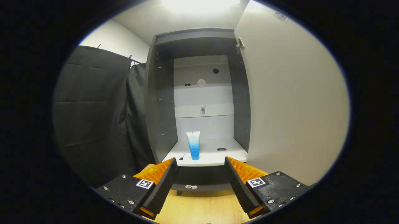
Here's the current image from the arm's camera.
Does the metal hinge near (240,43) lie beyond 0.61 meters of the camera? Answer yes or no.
No
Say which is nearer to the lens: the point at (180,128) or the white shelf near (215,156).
white shelf near (215,156)
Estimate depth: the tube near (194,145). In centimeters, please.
34.3
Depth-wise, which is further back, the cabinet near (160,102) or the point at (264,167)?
cabinet near (160,102)
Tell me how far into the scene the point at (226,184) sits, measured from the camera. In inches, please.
14.5
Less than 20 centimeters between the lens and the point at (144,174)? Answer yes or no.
Yes
